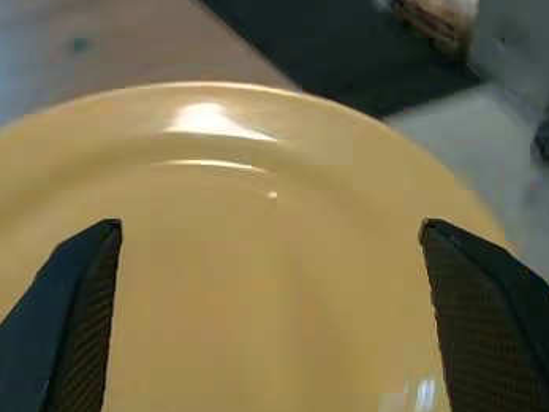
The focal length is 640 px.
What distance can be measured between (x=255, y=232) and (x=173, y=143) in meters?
0.049

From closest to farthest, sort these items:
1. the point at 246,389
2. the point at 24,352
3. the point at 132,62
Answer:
the point at 24,352
the point at 246,389
the point at 132,62

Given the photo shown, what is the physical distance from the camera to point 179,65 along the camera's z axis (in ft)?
1.047

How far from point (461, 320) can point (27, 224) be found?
16.3 centimetres

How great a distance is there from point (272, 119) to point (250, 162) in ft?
0.060

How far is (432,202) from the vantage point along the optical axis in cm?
21.1

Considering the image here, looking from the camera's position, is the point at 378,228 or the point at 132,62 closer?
the point at 378,228

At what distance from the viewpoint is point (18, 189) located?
21.8 cm

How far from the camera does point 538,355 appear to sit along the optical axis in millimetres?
78

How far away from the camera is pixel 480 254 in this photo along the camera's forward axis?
95 mm

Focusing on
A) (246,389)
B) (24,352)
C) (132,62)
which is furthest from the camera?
(132,62)

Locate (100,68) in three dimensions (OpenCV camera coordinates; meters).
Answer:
(-0.090, -0.071, 0.319)

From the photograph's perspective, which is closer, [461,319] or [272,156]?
[461,319]

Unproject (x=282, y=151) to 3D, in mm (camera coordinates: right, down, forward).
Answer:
(2, -20, 235)

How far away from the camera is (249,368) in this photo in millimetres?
183

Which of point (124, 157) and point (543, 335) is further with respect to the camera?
point (124, 157)

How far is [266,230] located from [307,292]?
29mm

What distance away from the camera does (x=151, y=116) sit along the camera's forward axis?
0.242 meters

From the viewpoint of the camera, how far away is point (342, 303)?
198 millimetres

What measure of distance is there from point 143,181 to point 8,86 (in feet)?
0.407

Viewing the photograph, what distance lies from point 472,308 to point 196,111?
169mm

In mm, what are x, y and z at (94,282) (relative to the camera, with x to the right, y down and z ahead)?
(-25, 11, 87)

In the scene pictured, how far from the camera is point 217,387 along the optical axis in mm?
178
